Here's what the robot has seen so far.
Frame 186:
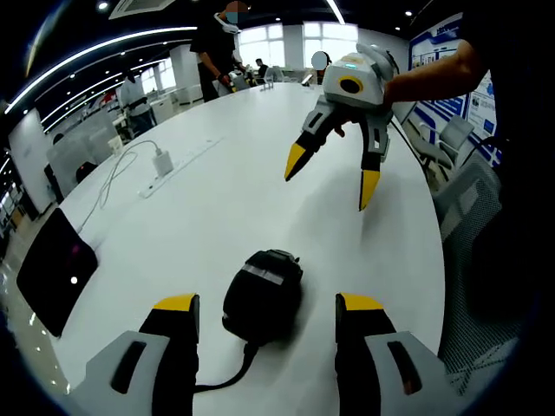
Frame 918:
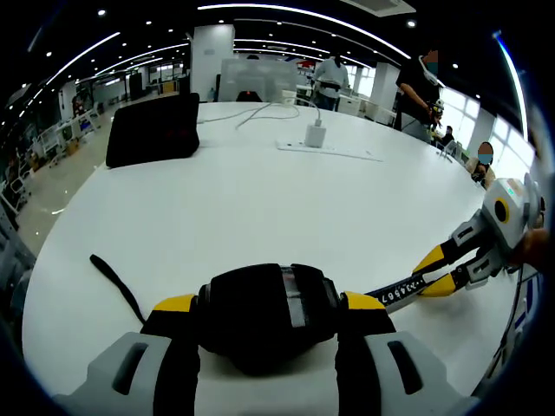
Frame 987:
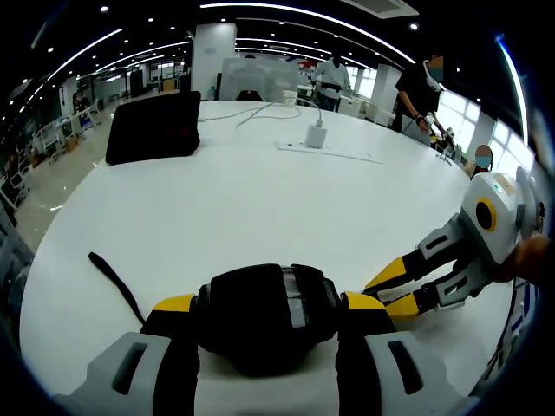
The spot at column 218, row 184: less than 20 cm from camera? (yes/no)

no

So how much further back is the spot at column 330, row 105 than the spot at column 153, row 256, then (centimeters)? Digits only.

235.5

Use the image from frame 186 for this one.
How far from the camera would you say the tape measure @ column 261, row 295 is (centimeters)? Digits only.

12.0

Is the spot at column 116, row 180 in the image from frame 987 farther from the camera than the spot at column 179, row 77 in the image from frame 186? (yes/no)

no

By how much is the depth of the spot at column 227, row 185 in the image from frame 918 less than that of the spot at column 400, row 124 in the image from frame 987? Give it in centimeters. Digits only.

85.8

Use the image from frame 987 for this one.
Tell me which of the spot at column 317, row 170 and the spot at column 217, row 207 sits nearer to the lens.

spot at column 217, row 207

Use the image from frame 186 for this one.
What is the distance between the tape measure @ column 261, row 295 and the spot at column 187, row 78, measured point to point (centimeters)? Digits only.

658.9

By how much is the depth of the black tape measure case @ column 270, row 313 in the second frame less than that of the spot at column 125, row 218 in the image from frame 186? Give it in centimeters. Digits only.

24.3

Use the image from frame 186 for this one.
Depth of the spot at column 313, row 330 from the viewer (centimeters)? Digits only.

17.3

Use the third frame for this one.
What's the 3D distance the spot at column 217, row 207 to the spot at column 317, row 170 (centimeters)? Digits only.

21.3

